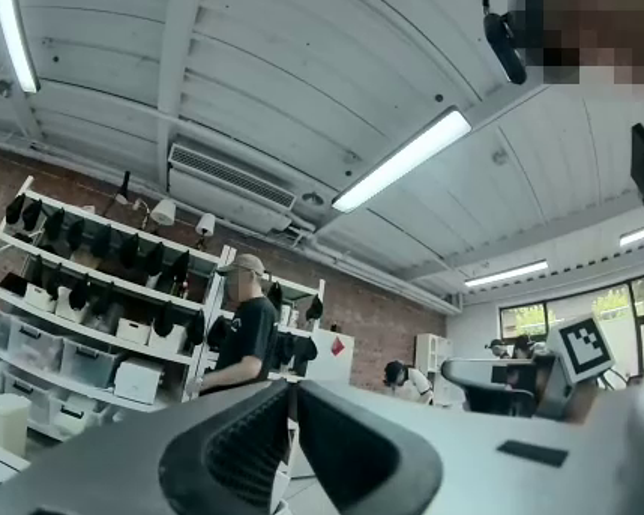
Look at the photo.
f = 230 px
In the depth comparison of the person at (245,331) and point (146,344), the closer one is the person at (245,331).
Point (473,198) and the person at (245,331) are 261 cm apart.
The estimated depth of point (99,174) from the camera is 190 cm.
